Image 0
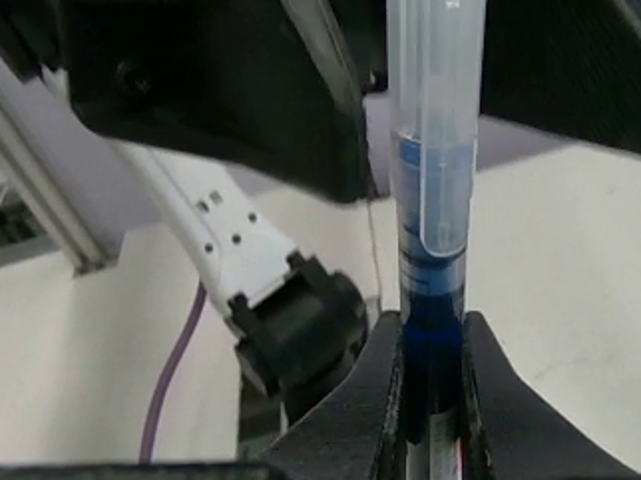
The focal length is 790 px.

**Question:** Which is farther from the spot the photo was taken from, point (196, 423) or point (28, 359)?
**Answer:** point (28, 359)

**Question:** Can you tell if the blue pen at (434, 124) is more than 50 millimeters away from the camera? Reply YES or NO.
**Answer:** YES

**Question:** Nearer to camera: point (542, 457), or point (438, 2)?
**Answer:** point (542, 457)

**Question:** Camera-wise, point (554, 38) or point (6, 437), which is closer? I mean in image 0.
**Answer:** point (554, 38)

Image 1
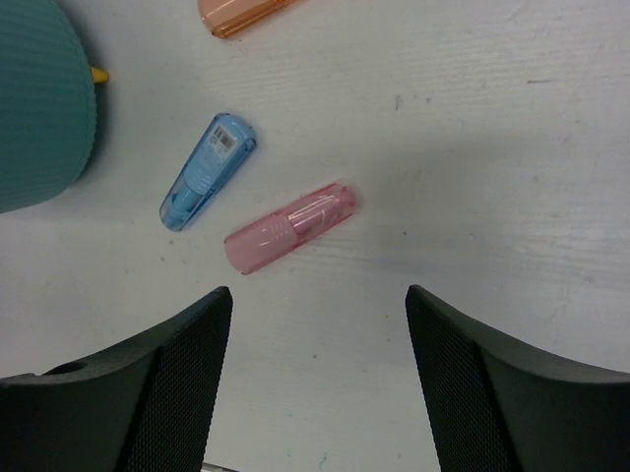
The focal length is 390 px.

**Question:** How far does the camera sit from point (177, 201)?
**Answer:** ~235 millimeters

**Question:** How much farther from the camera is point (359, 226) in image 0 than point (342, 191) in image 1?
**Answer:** 568 millimeters

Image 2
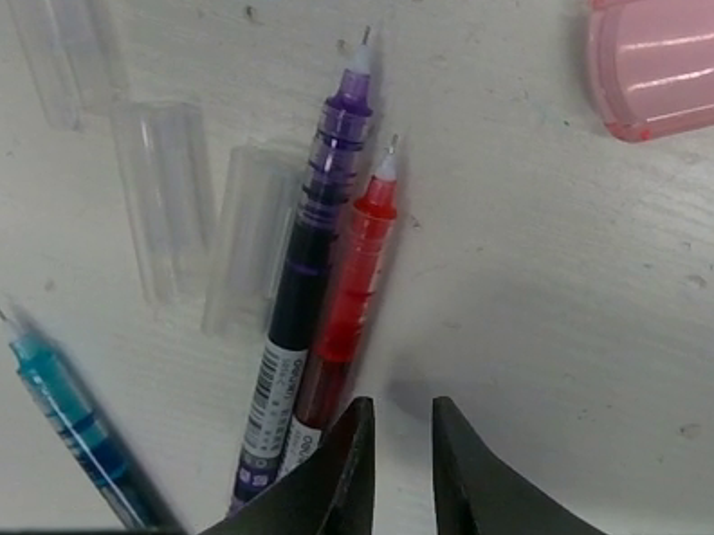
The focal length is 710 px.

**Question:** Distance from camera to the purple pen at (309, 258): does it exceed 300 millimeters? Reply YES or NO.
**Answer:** NO

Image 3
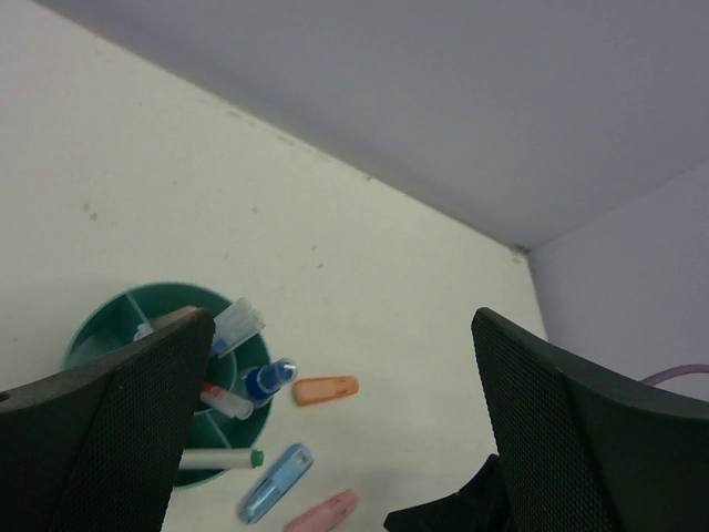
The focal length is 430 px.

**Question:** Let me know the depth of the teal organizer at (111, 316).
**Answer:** ~327 millimeters

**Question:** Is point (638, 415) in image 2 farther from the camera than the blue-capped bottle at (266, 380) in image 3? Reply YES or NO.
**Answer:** NO

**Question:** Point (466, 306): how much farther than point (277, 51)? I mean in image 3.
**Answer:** ~161 millimeters

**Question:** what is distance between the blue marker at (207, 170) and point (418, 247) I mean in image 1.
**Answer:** ~127 millimeters

